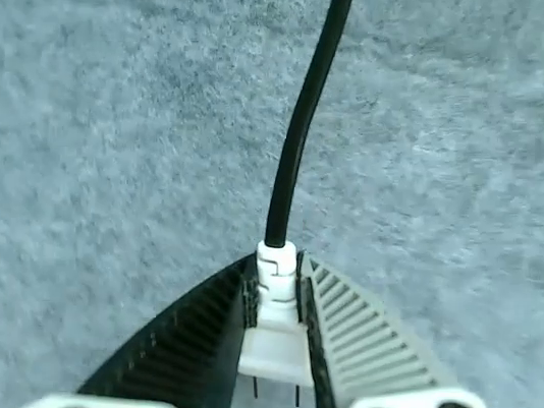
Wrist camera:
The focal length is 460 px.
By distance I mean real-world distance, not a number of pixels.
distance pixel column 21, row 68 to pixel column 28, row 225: 5 cm
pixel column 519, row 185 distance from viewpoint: 14 cm
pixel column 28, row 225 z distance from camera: 16 cm
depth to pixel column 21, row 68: 15 cm
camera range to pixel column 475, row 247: 15 cm
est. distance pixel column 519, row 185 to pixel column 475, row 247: 2 cm
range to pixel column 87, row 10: 14 cm
